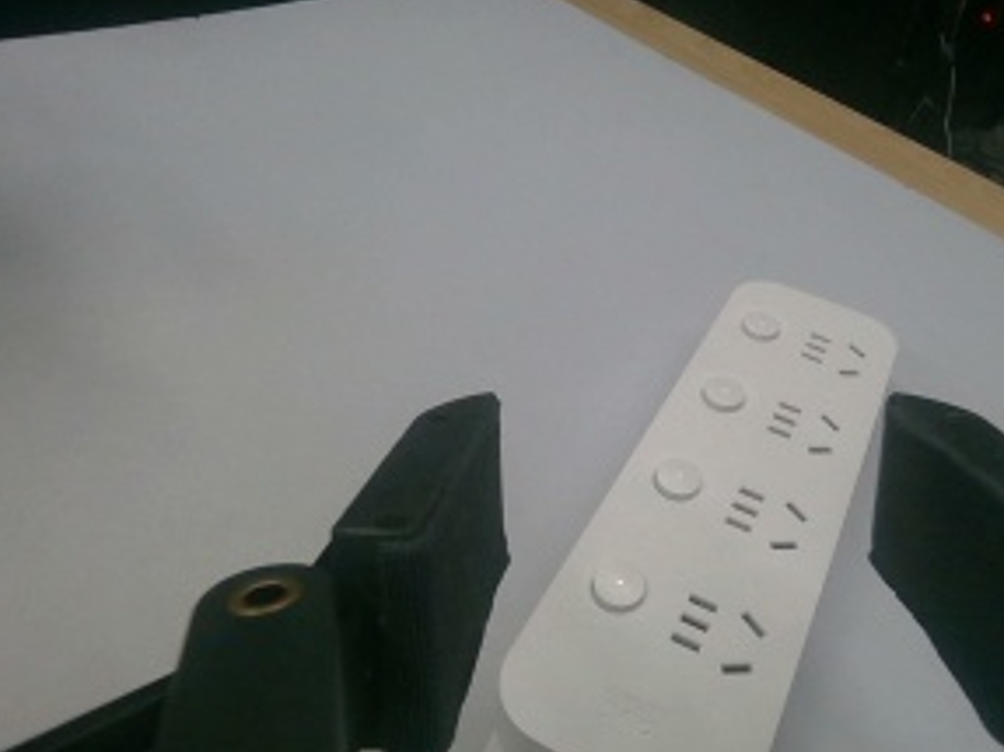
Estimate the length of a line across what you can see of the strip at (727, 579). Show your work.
Actual span ≈ 6.9 cm
Opposite edges: (582, 532), (818, 609)
Span in pixels = sqrt((818 - 582)^2 + (609 - 532)^2) = 248 px
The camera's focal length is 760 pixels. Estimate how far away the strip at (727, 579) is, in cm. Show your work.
Depth = focal length * actual span / span in pixels = 760 * 6.9 / 248 = 21.1 cm
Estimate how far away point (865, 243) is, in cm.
40.5
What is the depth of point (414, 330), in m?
0.318
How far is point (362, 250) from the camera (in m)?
0.352
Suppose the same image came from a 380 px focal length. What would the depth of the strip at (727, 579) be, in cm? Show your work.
Depth = focal length * actual span / span in pixels = 380 * 6.9 / 248 = 10.6 cm
